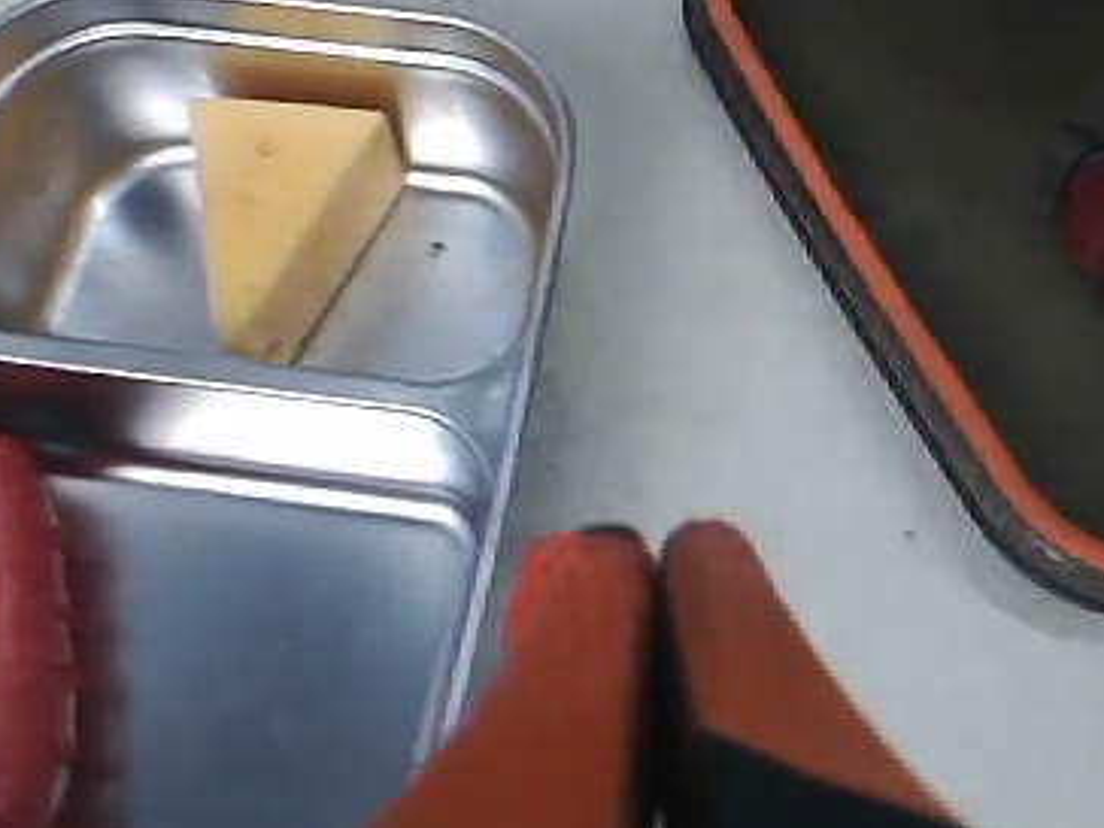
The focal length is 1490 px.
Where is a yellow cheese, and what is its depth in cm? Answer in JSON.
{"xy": [295, 177], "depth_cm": 36.5}
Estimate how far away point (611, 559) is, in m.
0.108
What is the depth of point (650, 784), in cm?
9.5
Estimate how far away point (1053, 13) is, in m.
0.409
